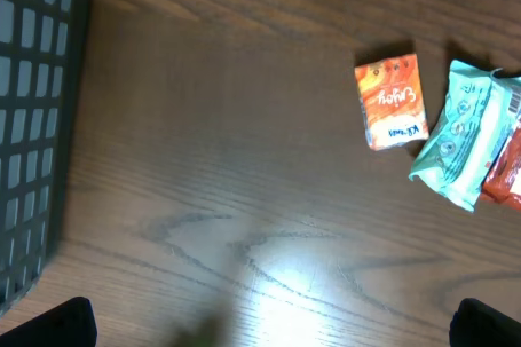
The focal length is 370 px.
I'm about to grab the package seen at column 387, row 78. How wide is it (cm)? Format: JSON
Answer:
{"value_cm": 5.0}
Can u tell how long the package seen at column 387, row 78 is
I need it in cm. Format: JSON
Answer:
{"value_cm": 7.3}
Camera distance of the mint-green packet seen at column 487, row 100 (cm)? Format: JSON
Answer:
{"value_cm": 30.2}
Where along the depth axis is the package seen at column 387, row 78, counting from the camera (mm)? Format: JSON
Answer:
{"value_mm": 315}
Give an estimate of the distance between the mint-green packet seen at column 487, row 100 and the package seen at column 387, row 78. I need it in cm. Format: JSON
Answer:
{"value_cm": 8.2}
